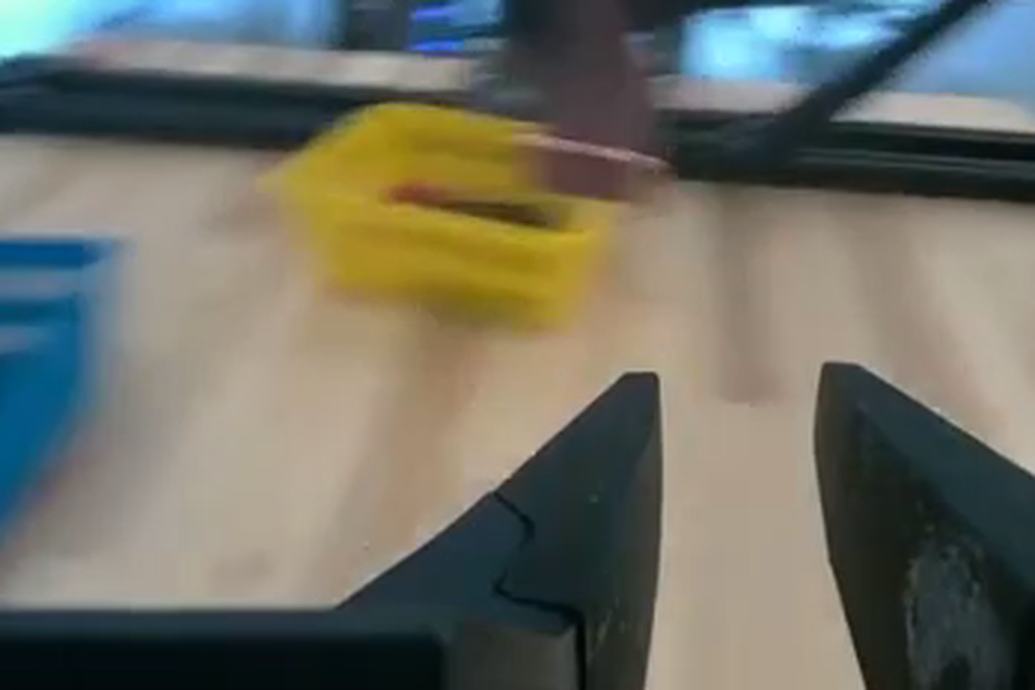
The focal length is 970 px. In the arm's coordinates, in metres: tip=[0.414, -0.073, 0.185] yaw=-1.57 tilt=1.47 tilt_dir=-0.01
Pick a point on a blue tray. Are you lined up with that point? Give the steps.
Blue tray: pixel (4, 298)
Spot straight below the gripper: below the image
Gap right in the image ≈ -0.270 m
Gap up in the image ≈ 0.248 m
Image right, in the arm's axes = (cos(yaw), sin(yaw)) = (cos(-1.57), sin(-1.57)) = (0.001, -1.000)
Image up, in the arm's axes = (-sin(yaw), cos(yaw)) = (1.000, 0.001)
Move = gap right * image right + gap up * image up = -0.270 * (0.001, -1.000) + 0.248 * (1.000, 0.001) = (0.248, 0.270) m
New position = tip + move = (0.414, -0.073) + (0.248, 0.270) = (0.662, 0.197) m
Length of the move = sqrt(0.248^2 + 0.270^2) = 0.367 m
Lined up (within 0.02 m)? 0.367 >= 0.02, so no
